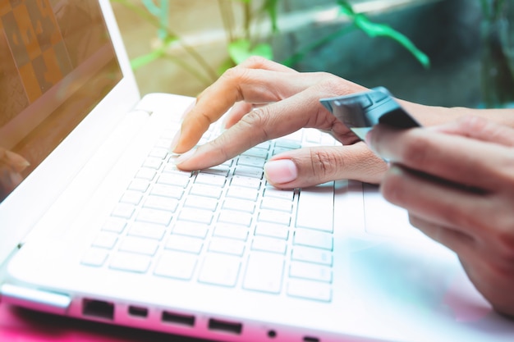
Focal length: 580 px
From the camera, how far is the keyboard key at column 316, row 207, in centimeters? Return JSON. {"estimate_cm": 28.4}
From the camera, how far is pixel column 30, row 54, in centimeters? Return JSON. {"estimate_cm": 27.0}
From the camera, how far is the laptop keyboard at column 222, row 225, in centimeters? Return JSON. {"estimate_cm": 26.2}
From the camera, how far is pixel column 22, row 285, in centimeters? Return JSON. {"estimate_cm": 23.8}
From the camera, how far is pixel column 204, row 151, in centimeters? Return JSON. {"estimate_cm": 29.8}
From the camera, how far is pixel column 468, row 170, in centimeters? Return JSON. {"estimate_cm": 21.5}
